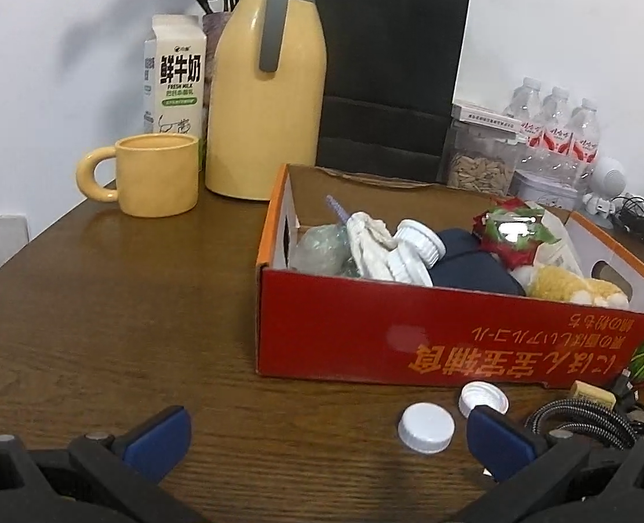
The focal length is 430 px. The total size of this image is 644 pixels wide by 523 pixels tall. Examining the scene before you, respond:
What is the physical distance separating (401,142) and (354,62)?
0.139 m

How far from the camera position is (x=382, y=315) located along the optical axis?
0.225m

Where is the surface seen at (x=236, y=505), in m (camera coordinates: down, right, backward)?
(0.108, -0.039, -0.168)

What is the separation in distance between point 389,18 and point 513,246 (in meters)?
0.423

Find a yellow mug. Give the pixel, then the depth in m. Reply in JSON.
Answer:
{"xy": [153, 182], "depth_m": 0.431}

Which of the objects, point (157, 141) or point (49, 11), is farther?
point (49, 11)

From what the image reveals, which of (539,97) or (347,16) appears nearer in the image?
(347,16)

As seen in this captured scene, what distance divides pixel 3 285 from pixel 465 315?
36.0 centimetres

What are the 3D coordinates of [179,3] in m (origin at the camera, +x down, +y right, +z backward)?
(-0.459, -0.249, -0.636)

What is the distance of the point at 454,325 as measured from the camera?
22.8 cm

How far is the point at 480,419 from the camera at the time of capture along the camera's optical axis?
126mm

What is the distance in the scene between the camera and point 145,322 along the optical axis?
282mm

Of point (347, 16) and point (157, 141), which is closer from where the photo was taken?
point (157, 141)

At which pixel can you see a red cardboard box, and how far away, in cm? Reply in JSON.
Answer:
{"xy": [448, 341], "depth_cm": 23.4}

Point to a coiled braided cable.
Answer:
(588, 425)

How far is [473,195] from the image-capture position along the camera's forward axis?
0.434 metres

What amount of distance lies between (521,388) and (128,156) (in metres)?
0.420

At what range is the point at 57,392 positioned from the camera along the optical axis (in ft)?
0.690

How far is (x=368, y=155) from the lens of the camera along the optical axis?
0.637 meters

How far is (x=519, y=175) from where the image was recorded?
65.8 cm
